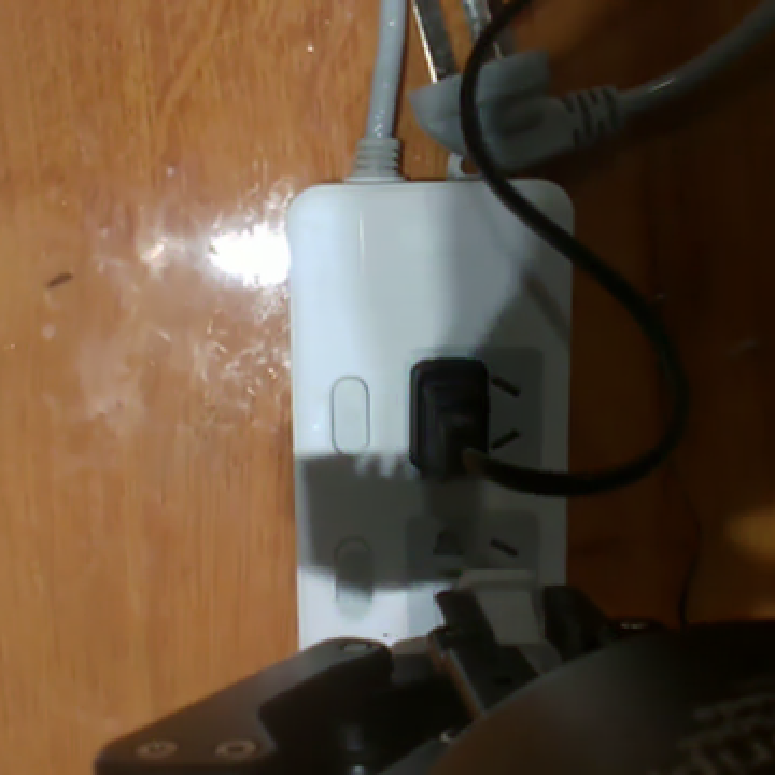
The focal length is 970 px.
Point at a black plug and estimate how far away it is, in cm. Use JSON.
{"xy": [451, 405], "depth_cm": 22.7}
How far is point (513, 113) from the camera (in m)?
0.23
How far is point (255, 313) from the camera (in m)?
0.27
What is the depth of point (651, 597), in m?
0.28
